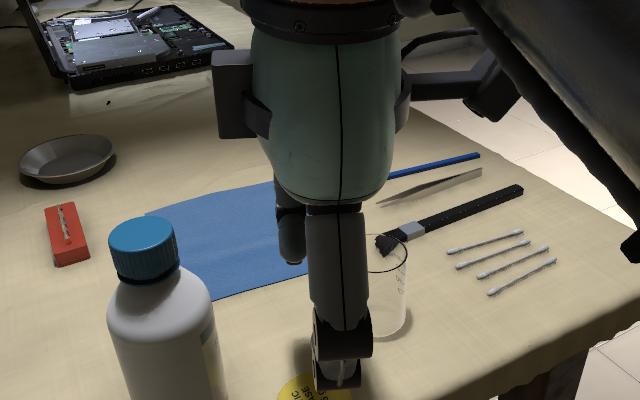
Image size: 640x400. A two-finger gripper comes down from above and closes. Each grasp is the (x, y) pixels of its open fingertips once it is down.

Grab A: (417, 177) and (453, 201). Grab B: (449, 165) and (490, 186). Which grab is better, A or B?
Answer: A

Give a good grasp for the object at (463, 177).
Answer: [[420, 182], [443, 197]]

